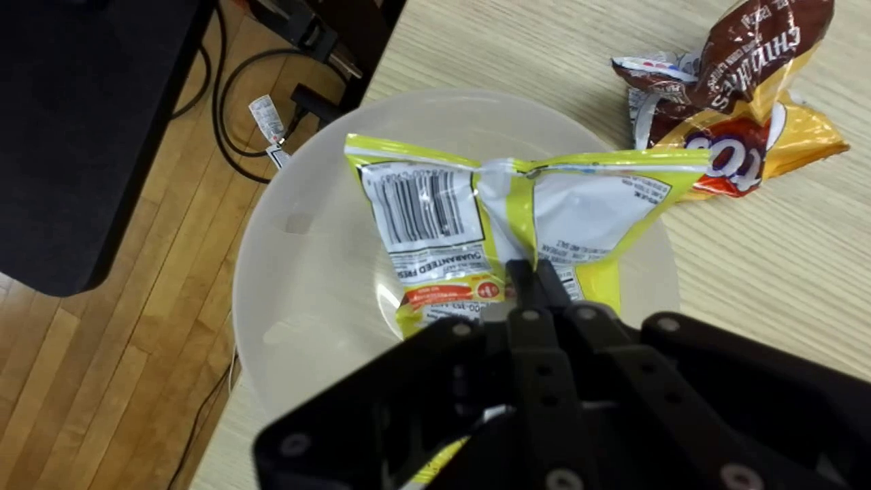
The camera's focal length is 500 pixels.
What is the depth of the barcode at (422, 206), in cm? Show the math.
Physical size ≈ 2.6 cm
Endpoints: (383, 213), (457, 201)
Apparent size = √((457 - 383)² + (213 - 201)²) = 75 px
Depth = focal length × physical size / apparent size = 500 × 2.6 / 75 = 17.3 cm
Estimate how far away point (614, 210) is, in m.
0.161
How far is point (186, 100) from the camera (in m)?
1.110
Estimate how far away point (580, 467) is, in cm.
7.2
